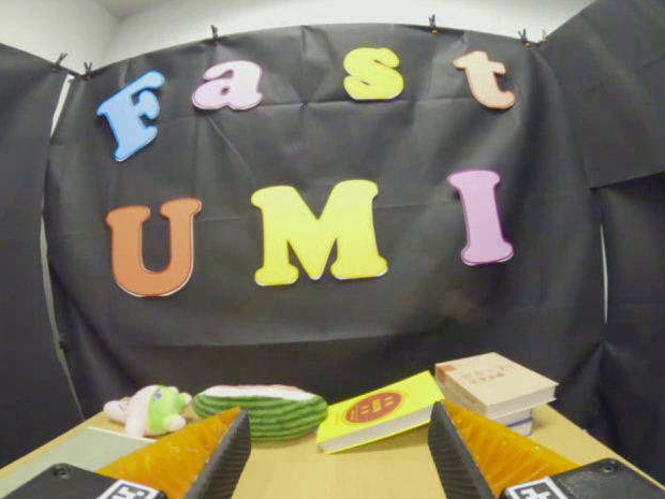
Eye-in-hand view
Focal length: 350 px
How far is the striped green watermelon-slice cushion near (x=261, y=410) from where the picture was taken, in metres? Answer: 0.63 metres.
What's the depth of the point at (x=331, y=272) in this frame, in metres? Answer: 0.99 metres.
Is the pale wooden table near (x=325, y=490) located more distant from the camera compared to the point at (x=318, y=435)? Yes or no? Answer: No.
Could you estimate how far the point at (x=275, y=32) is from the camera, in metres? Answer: 1.12 metres.
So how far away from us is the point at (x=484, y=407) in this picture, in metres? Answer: 0.53 metres.
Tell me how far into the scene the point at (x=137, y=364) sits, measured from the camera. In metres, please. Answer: 0.94 metres.
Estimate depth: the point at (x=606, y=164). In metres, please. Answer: 0.88 metres.
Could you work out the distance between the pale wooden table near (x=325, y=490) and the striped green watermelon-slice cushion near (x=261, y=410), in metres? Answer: 0.24 metres.
